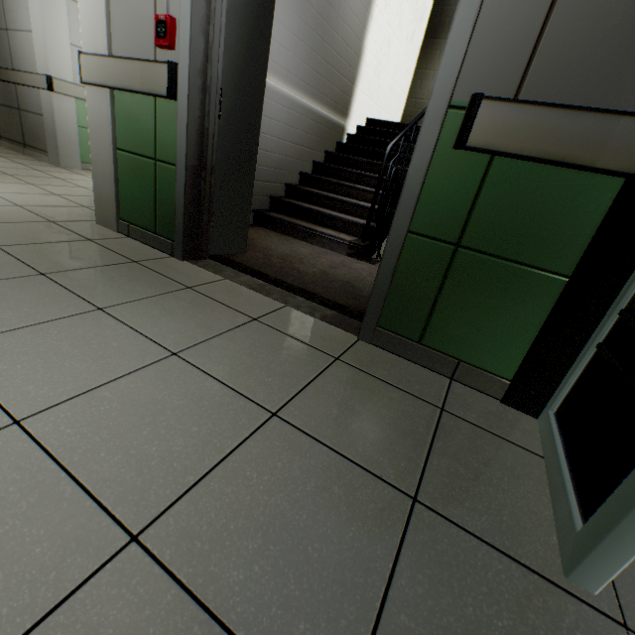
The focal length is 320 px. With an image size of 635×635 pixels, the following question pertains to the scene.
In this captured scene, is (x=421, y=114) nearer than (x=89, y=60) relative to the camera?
No

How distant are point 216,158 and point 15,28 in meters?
5.05

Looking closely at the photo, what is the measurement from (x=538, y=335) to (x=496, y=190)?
0.62m

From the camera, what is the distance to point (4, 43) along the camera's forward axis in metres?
4.62

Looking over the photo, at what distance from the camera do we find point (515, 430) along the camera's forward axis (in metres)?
1.30

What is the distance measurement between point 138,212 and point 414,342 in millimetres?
2185

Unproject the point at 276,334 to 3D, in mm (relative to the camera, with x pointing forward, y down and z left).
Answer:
(1592, 87, 206)

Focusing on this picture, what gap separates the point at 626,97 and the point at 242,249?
234cm

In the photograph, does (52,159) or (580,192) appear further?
(52,159)

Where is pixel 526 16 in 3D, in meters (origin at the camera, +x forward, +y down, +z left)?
(1.10, -1.04, -0.72)

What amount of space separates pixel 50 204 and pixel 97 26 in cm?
154

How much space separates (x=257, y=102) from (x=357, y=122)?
369 centimetres

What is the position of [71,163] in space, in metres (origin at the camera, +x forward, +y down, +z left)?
(4.87, -2.37, 3.76)

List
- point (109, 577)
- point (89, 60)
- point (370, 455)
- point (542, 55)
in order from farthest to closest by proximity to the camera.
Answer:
1. point (89, 60)
2. point (542, 55)
3. point (370, 455)
4. point (109, 577)

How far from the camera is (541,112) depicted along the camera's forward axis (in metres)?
1.11

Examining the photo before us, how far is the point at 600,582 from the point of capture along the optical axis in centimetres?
76

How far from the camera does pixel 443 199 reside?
138cm

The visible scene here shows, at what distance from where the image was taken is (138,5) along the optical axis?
187 cm

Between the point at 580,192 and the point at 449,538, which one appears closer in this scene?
the point at 449,538

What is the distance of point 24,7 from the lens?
165 inches

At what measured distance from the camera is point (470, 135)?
1.22 m

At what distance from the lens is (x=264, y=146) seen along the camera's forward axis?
12.0 ft

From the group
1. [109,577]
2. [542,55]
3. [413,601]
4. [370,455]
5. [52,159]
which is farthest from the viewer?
[52,159]
